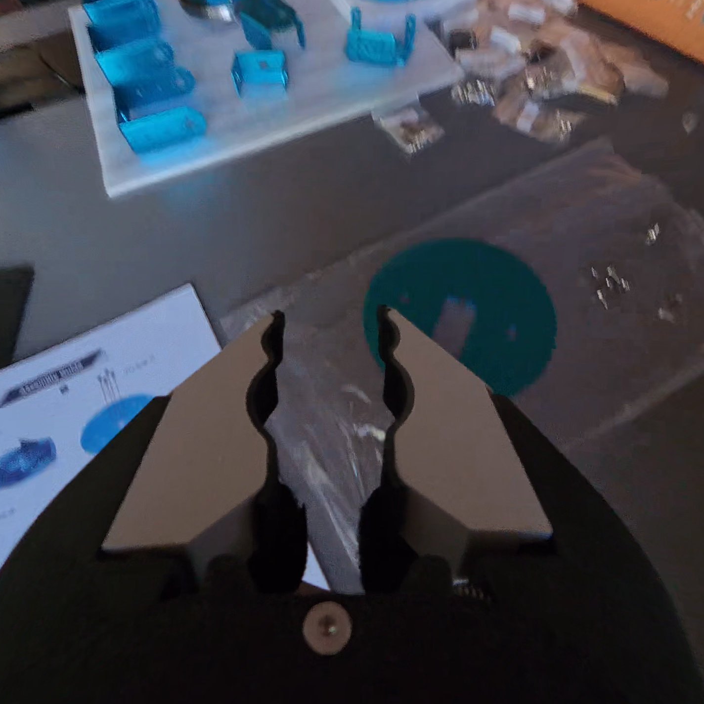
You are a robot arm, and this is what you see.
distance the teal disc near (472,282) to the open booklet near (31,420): 0.295 m
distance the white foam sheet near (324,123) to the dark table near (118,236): 0.188 m
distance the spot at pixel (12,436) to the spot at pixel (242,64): 0.333 m
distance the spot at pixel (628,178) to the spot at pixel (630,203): 0.024 m
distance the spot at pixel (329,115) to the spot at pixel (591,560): 0.357 m
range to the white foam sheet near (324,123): 0.329 m
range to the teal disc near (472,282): 0.267 m
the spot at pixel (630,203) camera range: 0.285 m
